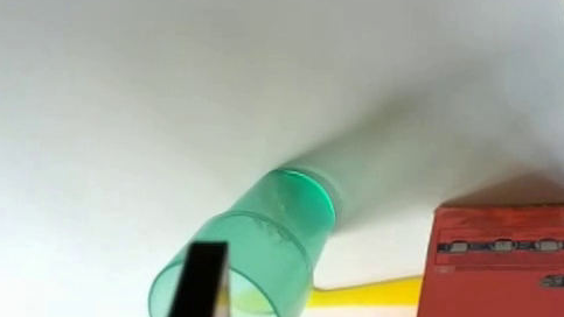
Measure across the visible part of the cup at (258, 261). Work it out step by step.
True size ≈ 7.9 cm
Edge pixels: (218, 214), (302, 311)
Size in the image = √((302 - 218)² + (311 - 214)²) = 128 px
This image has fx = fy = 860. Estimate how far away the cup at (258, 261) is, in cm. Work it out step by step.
Distance from the camera = focal length · true size / size in the image = 860 · 7.9 / 128 = 53.1 cm
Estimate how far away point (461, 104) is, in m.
0.552
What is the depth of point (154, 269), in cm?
67.3
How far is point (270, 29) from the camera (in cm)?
55.3
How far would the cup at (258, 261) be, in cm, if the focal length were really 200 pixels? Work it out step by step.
Distance from the camera = focal length · true size / size in the image = 200 · 7.9 / 128 = 12.3 cm
